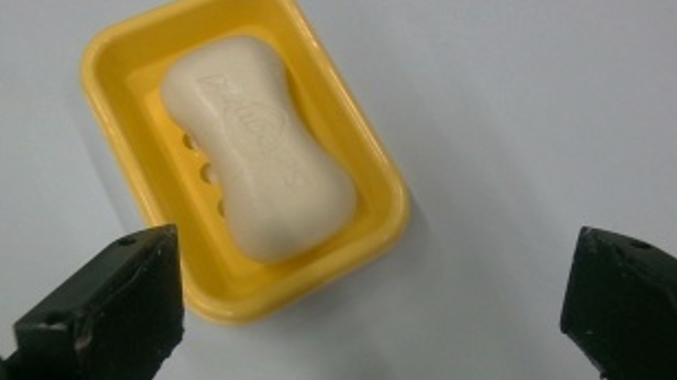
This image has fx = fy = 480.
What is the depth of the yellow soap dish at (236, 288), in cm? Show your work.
True span ≈ 13.0 cm
Edges: (175, 2), (317, 287)
Apparent span = √((317 - 175)² + (287 - 2)²) = 318 px
Distance from the camera = focal length · true span / apparent span = 480 · 13.0 / 318 = 19.6 cm
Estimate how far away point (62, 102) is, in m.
0.22
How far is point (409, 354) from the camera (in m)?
0.21
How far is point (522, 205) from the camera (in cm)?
22.8
